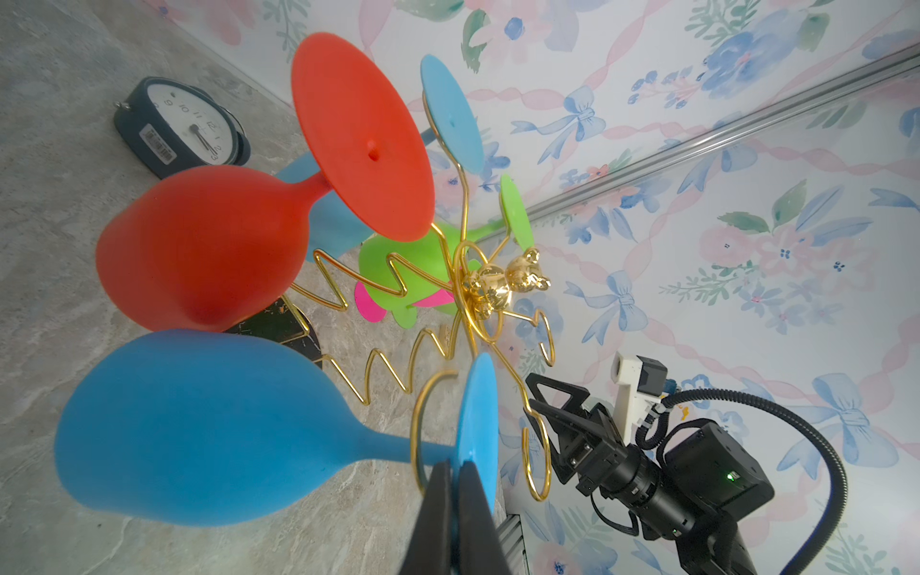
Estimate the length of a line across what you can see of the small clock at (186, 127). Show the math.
Physical size: about 9.0 cm
Opposite edges: (145, 163), (215, 102)
Apparent size = sqrt((215 - 145)^2 + (163 - 102)^2) = 93 px
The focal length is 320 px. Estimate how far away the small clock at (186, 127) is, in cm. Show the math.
Distance = focal length * physical size / apparent size = 320 * 9.0 / 93 = 31.0 cm
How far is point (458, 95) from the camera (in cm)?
23.6
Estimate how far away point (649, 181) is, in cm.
80.0
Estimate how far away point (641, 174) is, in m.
0.797
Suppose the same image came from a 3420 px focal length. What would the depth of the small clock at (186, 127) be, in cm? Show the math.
Distance = focal length * physical size / apparent size = 3420 * 9.0 / 93 = 331.0 cm
